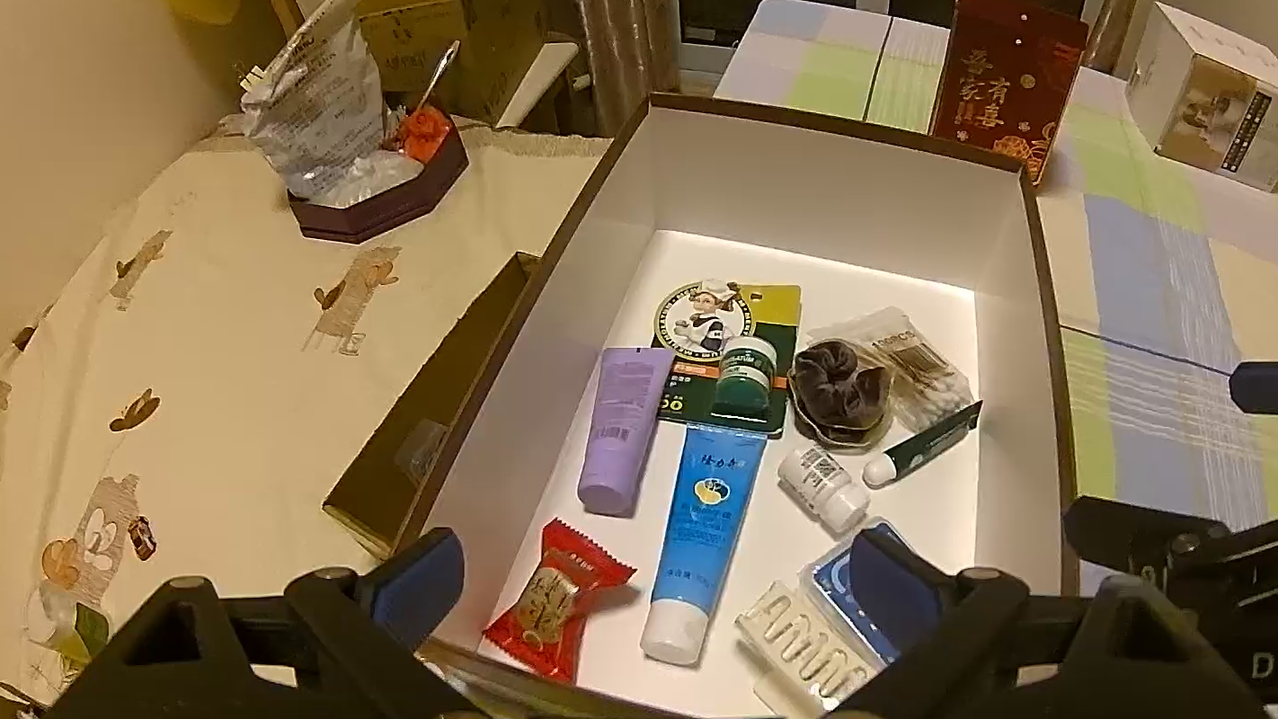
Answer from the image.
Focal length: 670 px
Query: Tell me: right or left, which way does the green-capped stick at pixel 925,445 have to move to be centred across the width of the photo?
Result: left
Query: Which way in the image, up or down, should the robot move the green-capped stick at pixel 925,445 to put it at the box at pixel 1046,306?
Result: up
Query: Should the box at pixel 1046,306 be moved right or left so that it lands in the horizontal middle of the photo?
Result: left
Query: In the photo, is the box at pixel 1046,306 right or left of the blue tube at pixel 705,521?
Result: right
